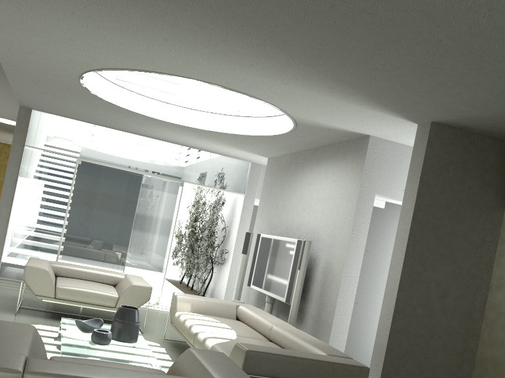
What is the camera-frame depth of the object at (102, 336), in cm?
494.9
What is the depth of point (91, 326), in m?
5.232
